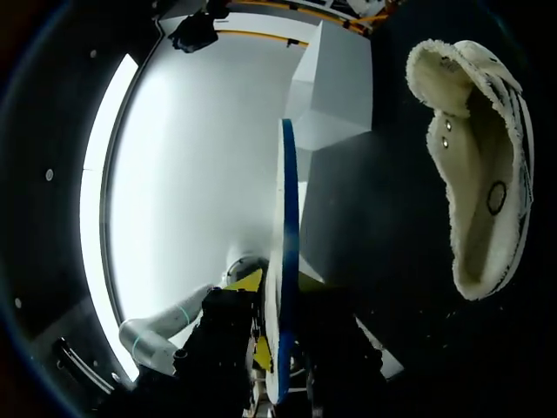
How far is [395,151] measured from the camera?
0.26 m

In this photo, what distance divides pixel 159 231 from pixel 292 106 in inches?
62.84

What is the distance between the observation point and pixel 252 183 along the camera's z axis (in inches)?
61.19

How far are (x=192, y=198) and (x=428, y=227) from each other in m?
1.64

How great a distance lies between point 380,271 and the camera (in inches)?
10.01

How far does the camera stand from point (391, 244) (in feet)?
0.80

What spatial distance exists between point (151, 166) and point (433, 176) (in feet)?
6.21

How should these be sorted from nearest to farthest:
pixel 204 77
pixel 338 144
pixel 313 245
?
1. pixel 338 144
2. pixel 313 245
3. pixel 204 77

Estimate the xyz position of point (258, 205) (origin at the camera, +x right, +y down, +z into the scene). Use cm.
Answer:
(-18.3, -0.4, 158.6)

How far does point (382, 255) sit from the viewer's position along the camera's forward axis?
0.850ft

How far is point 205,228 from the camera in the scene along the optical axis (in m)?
1.55

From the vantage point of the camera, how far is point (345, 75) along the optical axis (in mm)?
301

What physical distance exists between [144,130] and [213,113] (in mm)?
753

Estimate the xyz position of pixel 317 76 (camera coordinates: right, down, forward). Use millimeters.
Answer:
(75, -258, 294)

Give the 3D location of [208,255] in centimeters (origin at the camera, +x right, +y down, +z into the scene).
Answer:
(-65.9, 45.8, 158.7)

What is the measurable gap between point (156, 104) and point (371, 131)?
1.92 metres

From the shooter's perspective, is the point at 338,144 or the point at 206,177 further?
the point at 206,177

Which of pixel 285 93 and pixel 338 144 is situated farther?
pixel 285 93

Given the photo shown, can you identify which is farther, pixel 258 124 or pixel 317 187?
pixel 258 124

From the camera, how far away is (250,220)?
1595mm

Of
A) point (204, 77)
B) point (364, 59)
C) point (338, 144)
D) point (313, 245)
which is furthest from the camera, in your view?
point (204, 77)

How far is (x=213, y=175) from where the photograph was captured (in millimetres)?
1503

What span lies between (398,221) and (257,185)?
138.9 centimetres
